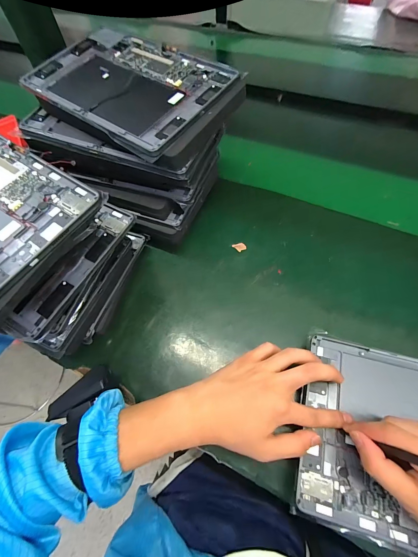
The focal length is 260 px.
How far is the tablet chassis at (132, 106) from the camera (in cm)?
34.4
